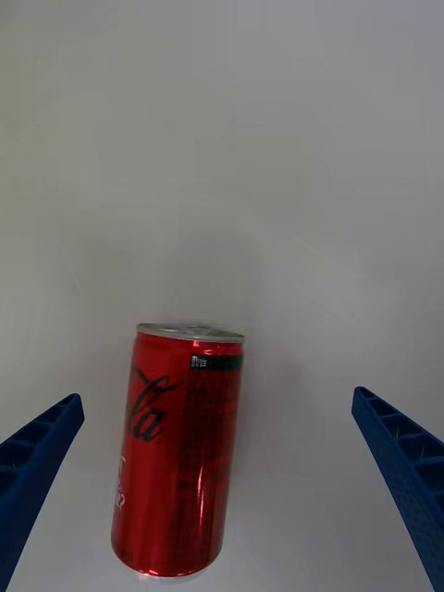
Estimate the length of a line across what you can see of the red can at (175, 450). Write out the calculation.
True span: about 5.0 cm
Edge pixels: (122, 444), (232, 457)
Apparent span = sqrt((232 - 122)^2 + (457 - 444)^2) = 111 px
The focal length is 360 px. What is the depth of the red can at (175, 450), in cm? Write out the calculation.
Distance = focal length * true span / apparent span = 360 * 5.0 / 111 = 16.2 cm
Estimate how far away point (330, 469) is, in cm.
18.9
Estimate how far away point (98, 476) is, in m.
0.200
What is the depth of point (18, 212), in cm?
21.0
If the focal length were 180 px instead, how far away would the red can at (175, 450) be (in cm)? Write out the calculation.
Distance = focal length * true span / apparent span = 180 * 5.0 / 111 = 8.1 cm
